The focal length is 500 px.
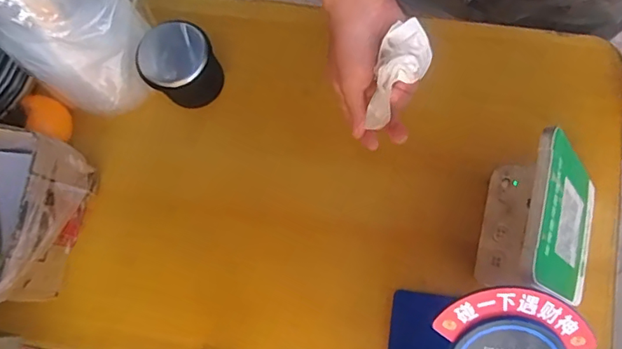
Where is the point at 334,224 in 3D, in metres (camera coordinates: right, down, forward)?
(0.024, 0.051, 0.497)

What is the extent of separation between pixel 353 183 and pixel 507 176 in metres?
0.151

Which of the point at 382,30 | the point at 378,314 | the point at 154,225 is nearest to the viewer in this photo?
the point at 382,30

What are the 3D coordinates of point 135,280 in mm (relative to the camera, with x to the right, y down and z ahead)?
(-170, 105, 504)

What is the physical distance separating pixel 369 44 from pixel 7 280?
0.357 meters

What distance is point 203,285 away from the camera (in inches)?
19.40

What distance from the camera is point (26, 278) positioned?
46.1 cm

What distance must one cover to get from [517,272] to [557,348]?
119 millimetres

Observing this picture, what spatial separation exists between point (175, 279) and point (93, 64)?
0.693 feet

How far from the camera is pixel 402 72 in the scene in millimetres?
397

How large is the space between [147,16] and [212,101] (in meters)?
0.109

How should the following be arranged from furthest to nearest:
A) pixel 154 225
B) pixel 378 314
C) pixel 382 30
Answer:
pixel 154 225 > pixel 378 314 > pixel 382 30

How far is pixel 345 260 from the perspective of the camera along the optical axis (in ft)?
1.599

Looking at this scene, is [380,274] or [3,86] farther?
[3,86]

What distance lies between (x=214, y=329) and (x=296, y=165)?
0.584 feet

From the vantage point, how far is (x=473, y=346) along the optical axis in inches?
11.93

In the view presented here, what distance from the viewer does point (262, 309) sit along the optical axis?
0.484 metres

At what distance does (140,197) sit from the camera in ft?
1.756

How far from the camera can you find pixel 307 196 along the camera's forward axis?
19.86 inches

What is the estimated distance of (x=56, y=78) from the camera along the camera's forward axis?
49.7 centimetres

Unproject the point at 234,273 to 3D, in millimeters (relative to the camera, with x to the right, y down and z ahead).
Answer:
(-74, 98, 494)

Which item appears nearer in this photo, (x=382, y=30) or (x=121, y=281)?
(x=382, y=30)

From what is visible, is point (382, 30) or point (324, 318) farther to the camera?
point (324, 318)
